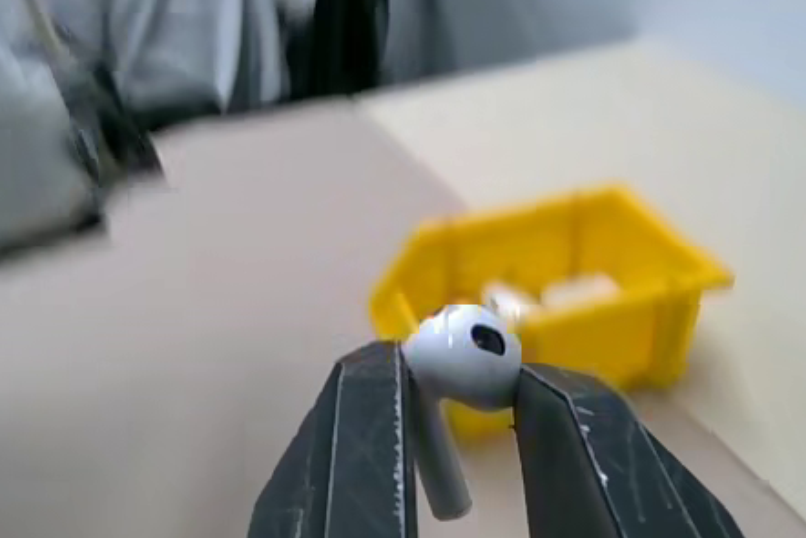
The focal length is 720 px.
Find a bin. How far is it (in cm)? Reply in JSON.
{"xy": [568, 269], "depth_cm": 45.0}
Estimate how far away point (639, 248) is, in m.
0.419
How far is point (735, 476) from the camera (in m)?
0.354
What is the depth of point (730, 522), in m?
0.065
